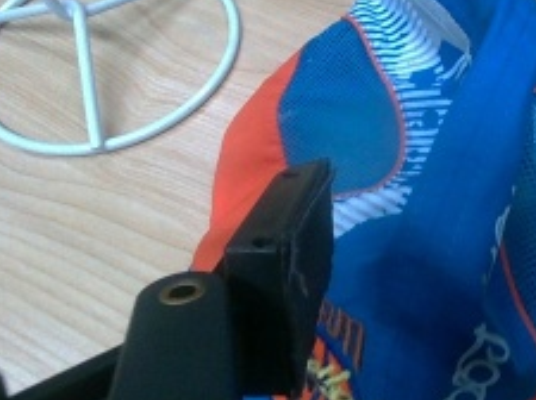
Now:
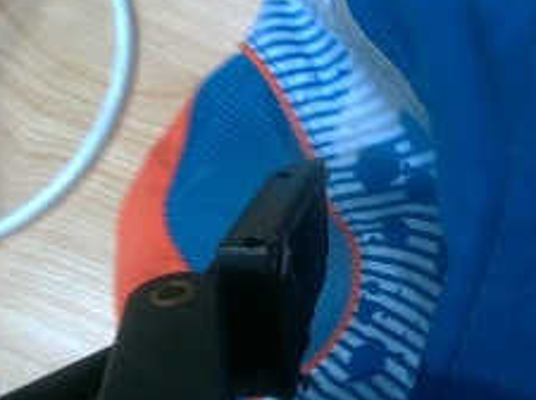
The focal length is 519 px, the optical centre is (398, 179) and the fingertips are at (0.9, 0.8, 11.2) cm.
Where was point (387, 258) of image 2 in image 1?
[424, 135]
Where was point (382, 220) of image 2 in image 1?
[423, 110]
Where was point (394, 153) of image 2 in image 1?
[432, 74]
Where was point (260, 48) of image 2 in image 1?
[357, 17]
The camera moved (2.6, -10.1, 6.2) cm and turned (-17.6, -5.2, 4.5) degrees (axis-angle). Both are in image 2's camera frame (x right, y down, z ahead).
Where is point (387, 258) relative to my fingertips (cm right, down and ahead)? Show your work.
In image 1: (424, 135)
Lens distortion: small
Corrected for the turn = (424, 135) rotated by (17.6, 5.2, -4.5) degrees = (465, -41)
Disparity in y = -41 - 258 = -299 px
Pixels from centre = -41 - 179 = -220 px
Depth = (focal length × move down - pixels from centre × move ahead) / disparity = (519 × (-10.1) - (-220) × 6.2) / (-299) = (-5241.9 - (-1364)) / (-299) = -3877.9 / (-299) = 13.0 cm
Right of the camera = (x - centre x) × depth / focal length = (387 - 398) × 13.0 / 519 = -0.3 cm
Down from the camera = (y - centre y) × depth / focal length = (258 - 179) × 13.0 / 519 = 2.0 cm
Offset = (right, down, depth) - fingertips = (-0.3, 2.0, 13.0) - (0.9, 0.8, 11.2) = (-1.2, 1.2, 1.8) cm
Would closing now pinch that exact spot? maybe
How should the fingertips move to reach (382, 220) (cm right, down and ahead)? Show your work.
In image 1: (423, 110)
Lens distortion: small
Corrected for the turn = (423, 110) rotated by (17.6, 5.2, -4.5) degrees = (463, -70)
Disparity in y = -70 - 220 = -290 px
Pixels from centre = -70 - 179 = -249 px
Depth = (focal length × move down - pixels from centre × move ahead) / disparity = (519 × (-10.1) - (-249) × 6.2) / (-290) = (-5241.9 - (-1543.8)) / (-290) = -3698.1 / (-290) = 12.8 cm
Right of the camera = (x - centre x) × depth / focal length = (382 - 398) × 12.8 / 519 = -0.4 cm
Down from the camera = (y - centre y) × depth / focal length = (220 - 179) × 12.8 / 519 = 1.0 cm
Offset = (right, down, depth) - fingertips = (-0.4, 1.0, 12.8) - (0.9, 0.8, 11.2) = (-1.3, 0.2, 1.6) cm
Would closing now pinch that exact spot? maybe
